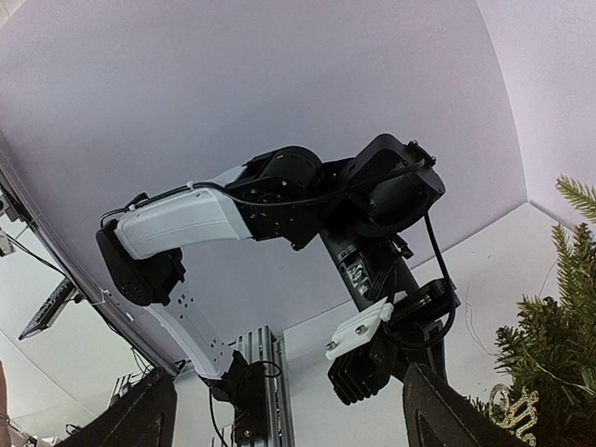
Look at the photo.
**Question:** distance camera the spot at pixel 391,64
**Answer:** Approximately 52.8 centimeters

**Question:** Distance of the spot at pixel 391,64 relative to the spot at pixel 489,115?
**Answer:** Approximately 25.7 centimeters

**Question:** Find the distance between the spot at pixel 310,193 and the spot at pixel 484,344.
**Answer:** Approximately 44.4 centimeters

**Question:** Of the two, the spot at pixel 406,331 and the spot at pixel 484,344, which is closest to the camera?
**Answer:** The spot at pixel 406,331

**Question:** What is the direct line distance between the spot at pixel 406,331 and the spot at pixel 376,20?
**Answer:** Approximately 53.3 centimeters

